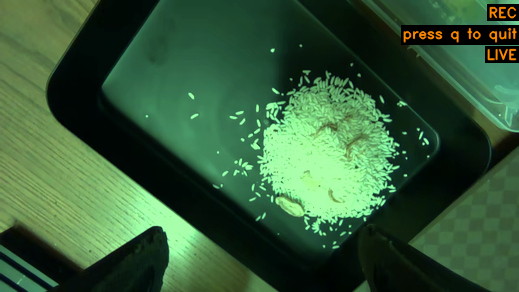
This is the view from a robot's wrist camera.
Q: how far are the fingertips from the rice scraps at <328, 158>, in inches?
From the end effector fingertips to the rice scraps at <328, 158> it is 5.2 in.

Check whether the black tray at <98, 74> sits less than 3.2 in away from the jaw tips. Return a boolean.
false

